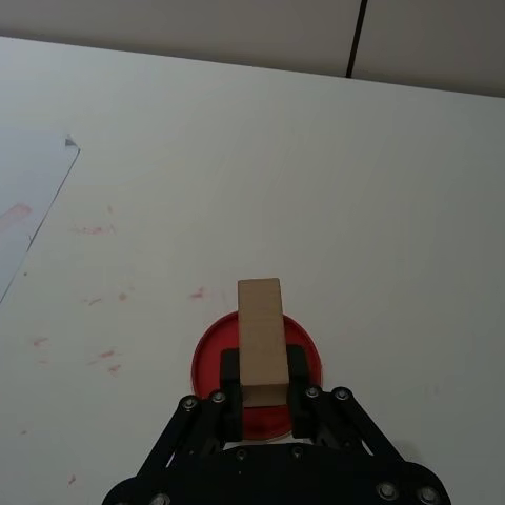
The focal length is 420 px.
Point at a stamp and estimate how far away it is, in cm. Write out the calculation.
Position in the image: (260, 341)
Edge pixels: (259, 279), (265, 405)
Size in the image = sqrt((265 - 259)**2 + (405 - 279)**2) = 126 px
Actual size ~ 5.0 cm
Distance = focal length * actual size / size in the image = 420 * 5.0 / 126 = 16.7 cm
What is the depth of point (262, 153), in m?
0.300
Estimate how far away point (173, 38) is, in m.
0.351
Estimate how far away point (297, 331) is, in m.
0.209
